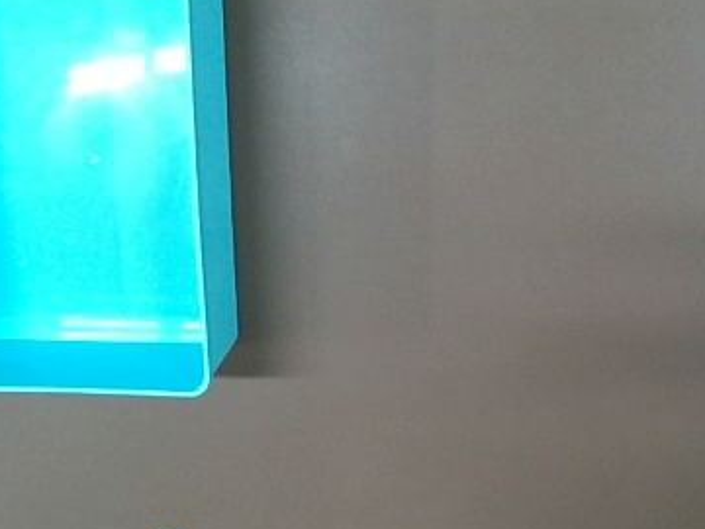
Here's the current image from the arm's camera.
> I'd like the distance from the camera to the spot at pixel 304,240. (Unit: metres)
0.630m
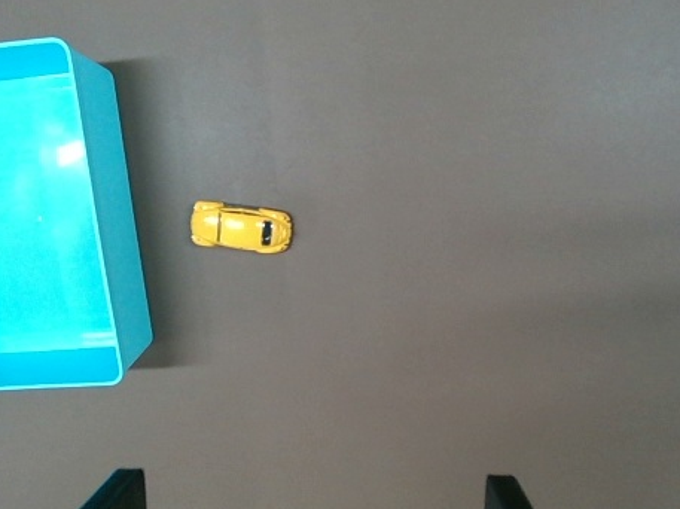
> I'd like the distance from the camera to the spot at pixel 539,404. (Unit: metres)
0.627m
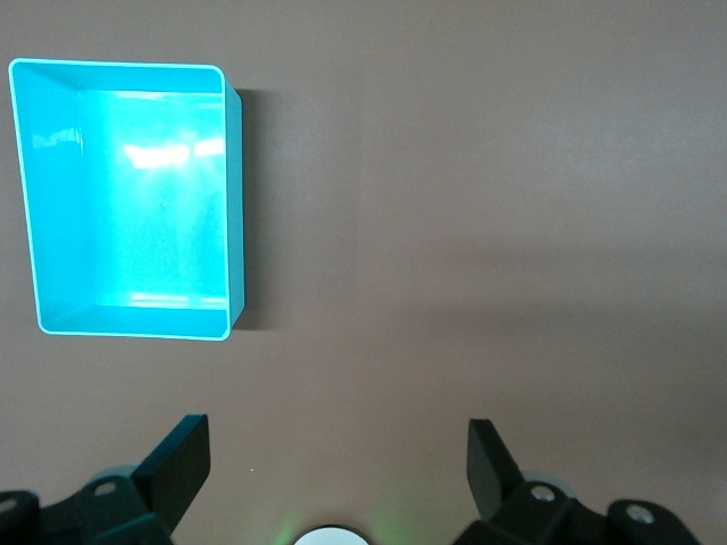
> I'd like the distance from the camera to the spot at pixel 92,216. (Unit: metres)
0.610m
